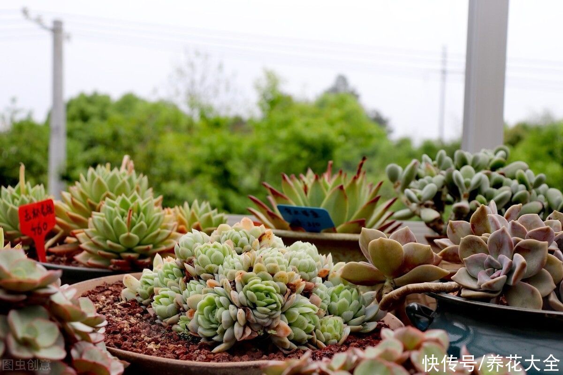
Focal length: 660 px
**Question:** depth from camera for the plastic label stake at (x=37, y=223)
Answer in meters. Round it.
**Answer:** 0.83 meters.

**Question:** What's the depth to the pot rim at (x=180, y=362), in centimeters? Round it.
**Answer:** 54 centimeters.

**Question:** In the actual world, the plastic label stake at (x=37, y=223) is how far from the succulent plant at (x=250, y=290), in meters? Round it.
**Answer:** 0.39 meters.

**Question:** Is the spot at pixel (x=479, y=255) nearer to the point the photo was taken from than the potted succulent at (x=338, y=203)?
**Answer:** Yes.

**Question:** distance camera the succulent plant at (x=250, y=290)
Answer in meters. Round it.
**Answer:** 0.57 meters.

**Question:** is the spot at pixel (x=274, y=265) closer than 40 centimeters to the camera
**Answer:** No.

